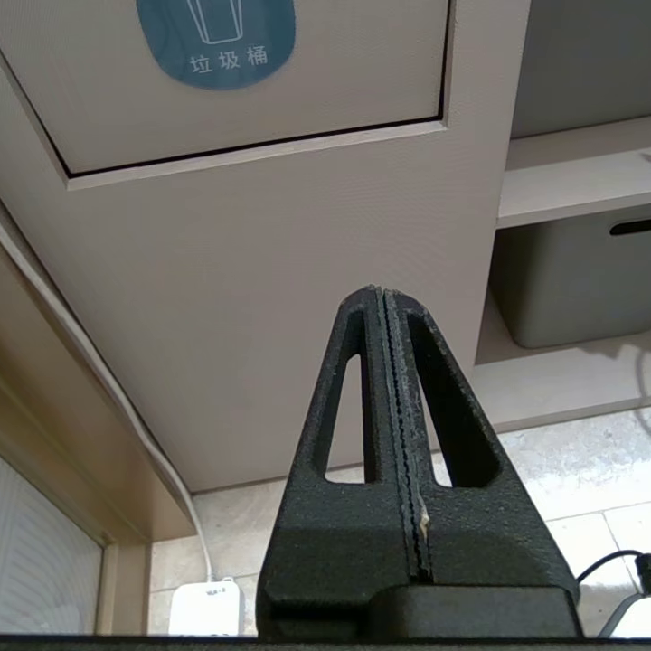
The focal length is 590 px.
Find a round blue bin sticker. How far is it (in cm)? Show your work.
Position in the image: (219, 42)
Endpoints: (148, 44), (293, 44)
Span in the image = 293 − 148 = 145 px
Physical span ≈ 9.9 cm
Depth = focal length × physical span / span in the image = 590 × 9.9 / 145 = 40.3 cm
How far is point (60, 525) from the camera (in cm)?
67.0
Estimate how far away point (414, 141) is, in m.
0.47
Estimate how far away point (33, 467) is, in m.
0.62
